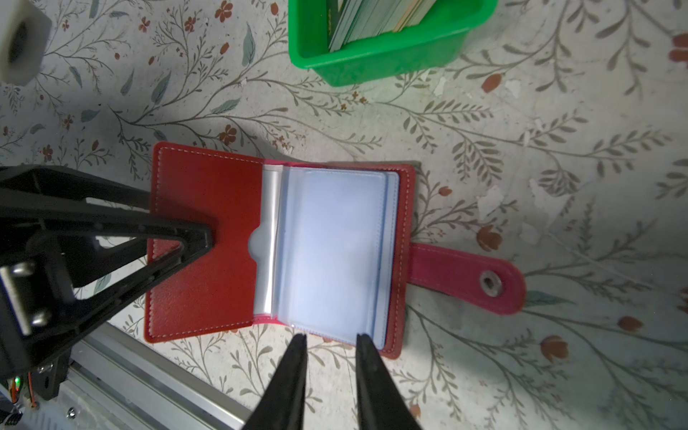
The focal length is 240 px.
- the green tray at pixel (372, 59) range from camera: 5 inches
- pixel (421, 412) z-depth: 5 inches
- proximity winner pixel (171, 100) vs the open card holder at pixel (208, 290): the open card holder at pixel (208, 290)
- pixel (240, 75) depth from viewpoint: 7 inches
